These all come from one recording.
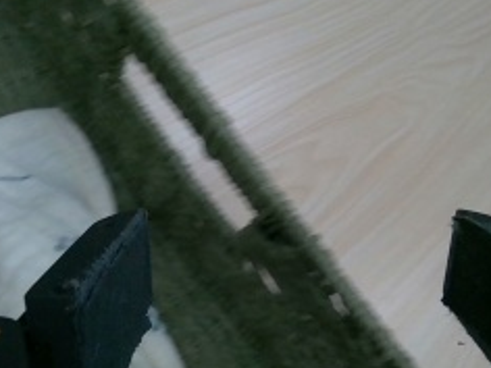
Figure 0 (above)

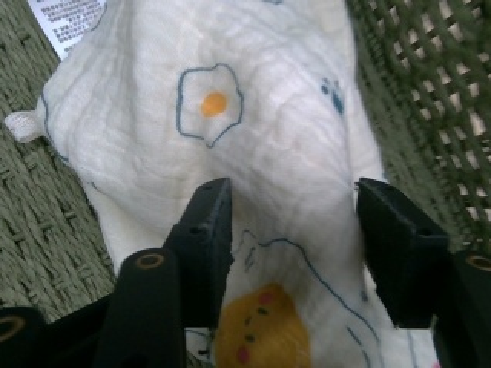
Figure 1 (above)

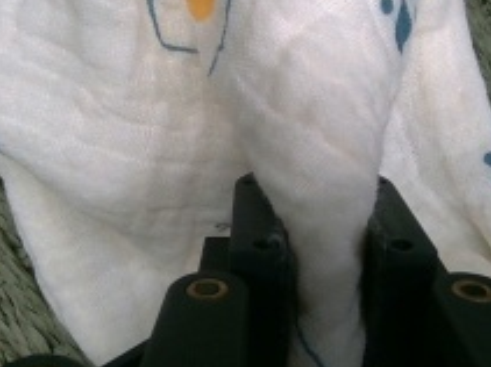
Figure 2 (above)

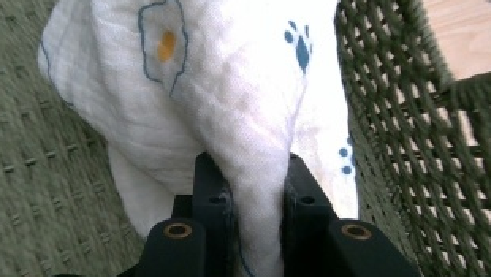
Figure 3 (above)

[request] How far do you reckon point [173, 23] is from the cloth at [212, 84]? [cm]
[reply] 1.9cm
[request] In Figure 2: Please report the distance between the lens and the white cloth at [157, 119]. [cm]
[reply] 9.6cm
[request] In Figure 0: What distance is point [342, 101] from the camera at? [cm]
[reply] 33.9cm
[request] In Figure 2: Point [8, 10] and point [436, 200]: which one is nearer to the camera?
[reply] point [8, 10]
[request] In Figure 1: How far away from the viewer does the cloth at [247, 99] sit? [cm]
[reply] 8.9cm
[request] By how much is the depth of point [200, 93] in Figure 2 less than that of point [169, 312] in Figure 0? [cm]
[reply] 14.0cm
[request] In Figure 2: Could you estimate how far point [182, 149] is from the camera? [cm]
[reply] 9.7cm
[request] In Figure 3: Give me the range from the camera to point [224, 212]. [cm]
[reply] 7.6cm
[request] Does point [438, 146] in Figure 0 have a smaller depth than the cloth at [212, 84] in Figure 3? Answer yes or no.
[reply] no
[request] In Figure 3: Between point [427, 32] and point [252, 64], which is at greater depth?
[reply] point [427, 32]
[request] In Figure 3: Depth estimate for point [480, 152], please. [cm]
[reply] 16.6cm
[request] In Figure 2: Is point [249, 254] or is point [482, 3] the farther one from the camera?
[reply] point [482, 3]
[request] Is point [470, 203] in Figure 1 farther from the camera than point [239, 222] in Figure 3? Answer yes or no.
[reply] yes
